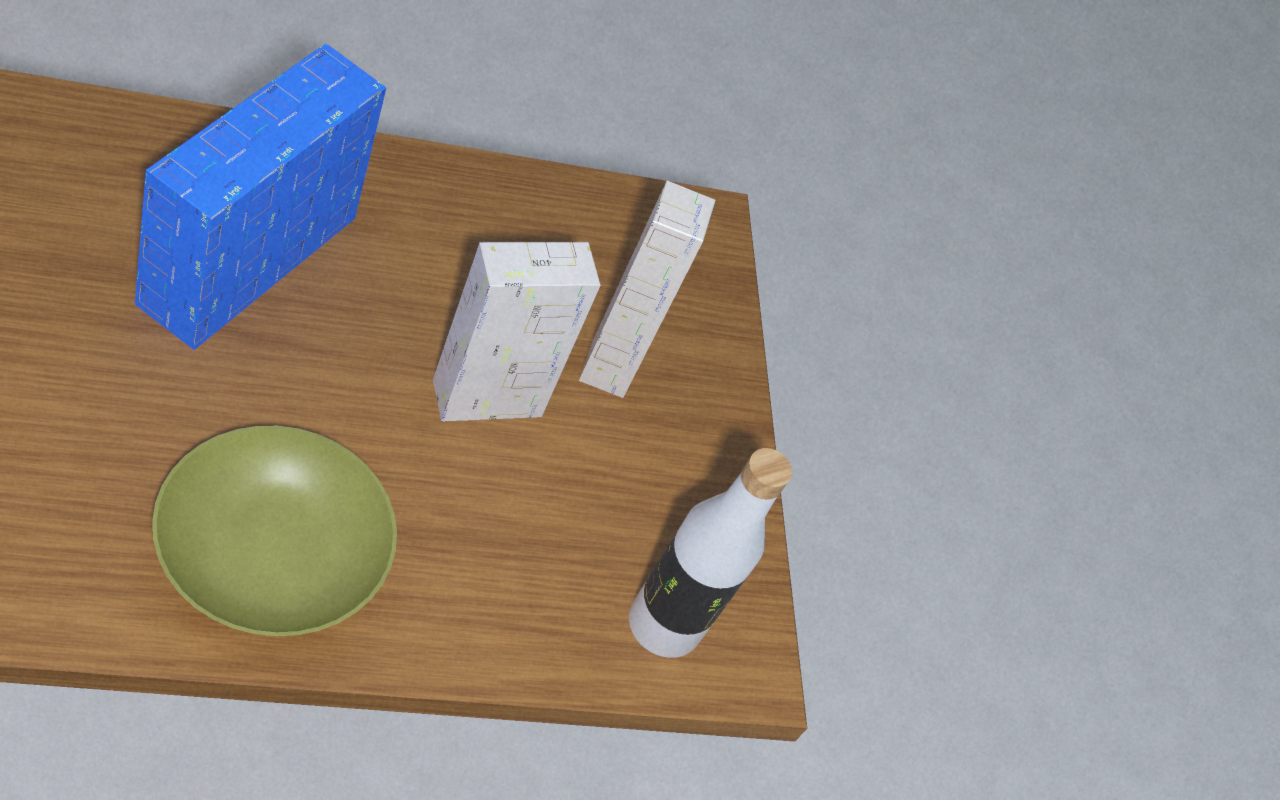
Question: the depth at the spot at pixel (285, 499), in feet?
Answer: 4.1 feet.

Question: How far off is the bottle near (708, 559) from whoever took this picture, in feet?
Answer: 3.8 feet.

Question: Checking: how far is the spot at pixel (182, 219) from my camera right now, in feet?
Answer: 3.9 feet.

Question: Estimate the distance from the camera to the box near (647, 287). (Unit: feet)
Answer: 4.2 feet.

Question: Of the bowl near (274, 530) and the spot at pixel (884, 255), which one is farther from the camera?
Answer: The spot at pixel (884, 255).

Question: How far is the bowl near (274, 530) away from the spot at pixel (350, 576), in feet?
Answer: 0.2 feet.

